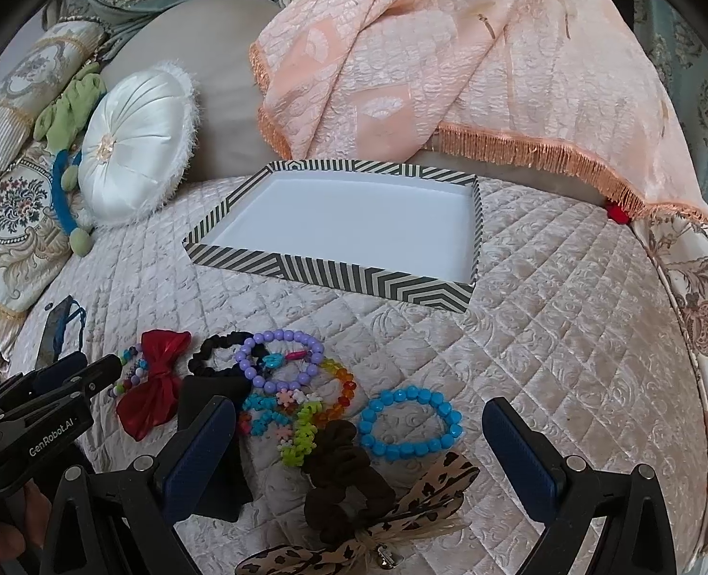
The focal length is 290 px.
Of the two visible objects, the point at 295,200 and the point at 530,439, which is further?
the point at 295,200

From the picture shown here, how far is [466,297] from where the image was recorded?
0.770ft

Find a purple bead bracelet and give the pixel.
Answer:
(280, 360)

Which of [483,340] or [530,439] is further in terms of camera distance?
[483,340]

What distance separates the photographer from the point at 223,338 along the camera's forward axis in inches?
9.54

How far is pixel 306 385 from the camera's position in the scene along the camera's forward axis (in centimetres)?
20.7

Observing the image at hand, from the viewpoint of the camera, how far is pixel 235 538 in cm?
13.2

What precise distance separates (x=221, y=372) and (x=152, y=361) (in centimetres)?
7.4

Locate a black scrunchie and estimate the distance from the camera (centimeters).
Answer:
(213, 355), 24.1 centimeters

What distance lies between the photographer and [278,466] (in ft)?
0.55

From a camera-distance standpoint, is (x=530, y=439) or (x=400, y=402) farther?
(x=400, y=402)

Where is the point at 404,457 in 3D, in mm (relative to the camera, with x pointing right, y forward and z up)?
(33, 164, -108)

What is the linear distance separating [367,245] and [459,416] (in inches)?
8.17

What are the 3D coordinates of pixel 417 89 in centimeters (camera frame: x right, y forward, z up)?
(9.5, 36.8, 30.5)

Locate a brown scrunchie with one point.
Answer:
(342, 474)

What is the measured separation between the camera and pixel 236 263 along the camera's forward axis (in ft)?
1.01

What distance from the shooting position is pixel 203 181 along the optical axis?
60.5 cm

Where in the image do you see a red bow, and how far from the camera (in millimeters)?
(154, 384), 195 millimeters

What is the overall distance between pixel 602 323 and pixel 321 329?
11.31 inches

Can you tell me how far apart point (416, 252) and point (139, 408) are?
30.7cm

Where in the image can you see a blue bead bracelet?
(409, 424)

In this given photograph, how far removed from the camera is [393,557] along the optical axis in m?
0.11

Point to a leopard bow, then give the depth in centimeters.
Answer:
[366,536], 11.8 centimeters
